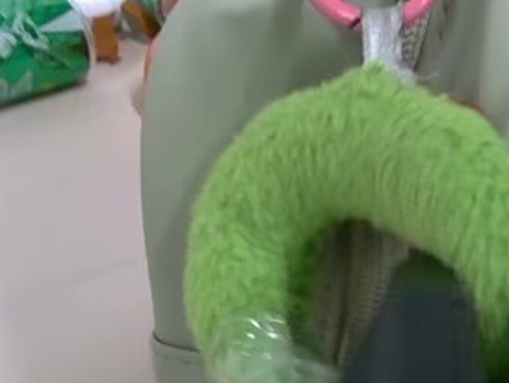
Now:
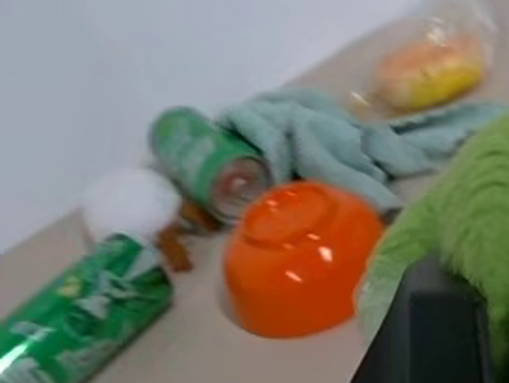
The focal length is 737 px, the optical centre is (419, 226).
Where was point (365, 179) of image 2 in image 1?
hidden
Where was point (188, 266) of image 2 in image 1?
[114, 59]
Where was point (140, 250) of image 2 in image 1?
[68, 10]
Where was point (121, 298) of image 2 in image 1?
[31, 46]
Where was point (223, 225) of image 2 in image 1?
[160, 29]
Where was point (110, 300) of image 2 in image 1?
[18, 42]
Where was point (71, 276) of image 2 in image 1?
out of view
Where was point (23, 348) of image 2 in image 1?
out of view
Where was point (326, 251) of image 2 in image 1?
hidden
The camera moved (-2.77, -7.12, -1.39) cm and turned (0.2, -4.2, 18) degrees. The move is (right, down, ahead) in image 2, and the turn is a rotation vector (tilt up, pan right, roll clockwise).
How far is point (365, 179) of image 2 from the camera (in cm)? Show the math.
Same point in image 1: hidden, so can't triangulate
Depth ≈ 48.1 cm
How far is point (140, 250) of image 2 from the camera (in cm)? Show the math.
Same point in image 1: (68, 10)
Lens distortion: too large to triangulate
Depth ≈ 42.7 cm
